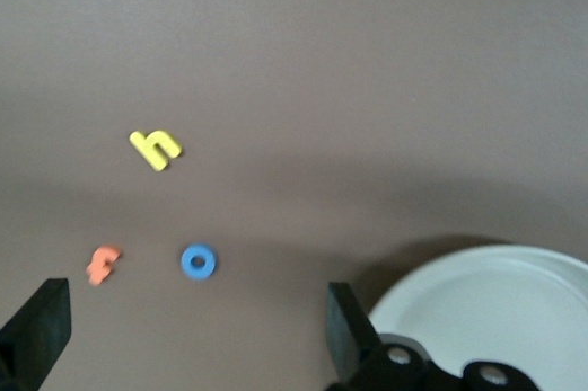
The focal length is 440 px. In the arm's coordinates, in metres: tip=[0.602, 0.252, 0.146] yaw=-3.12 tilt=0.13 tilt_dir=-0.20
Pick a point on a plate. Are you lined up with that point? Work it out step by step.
Plate: at (510, 304)
Going straight down, the gripper lands at: (241, 194)
Error right in the image ~ 0.185 m
Error up in the image ~ -0.073 m
Image right, in the arm's axes = (cos(yaw), sin(yaw)) = (cos(-3.12), sin(-3.12)) = (-1.000, -0.022)
Image up, in the arm's axes = (-sin(yaw), cos(yaw)) = (0.022, -1.000)
Move = error right * image right + error up * image up = 0.185 * (-1.000, -0.022) + (-0.073) * (0.022, -1.000) = (-0.187, 0.069) m
Goal = tip + move = (0.602, 0.252) + (-0.187, 0.069) = (0.415, 0.321) m
Distance to move = sqrt((-0.187)**2 + 0.069**2) = 0.199 m
Lined up (within 0.02 m)? 0.199 >= 0.02, so no
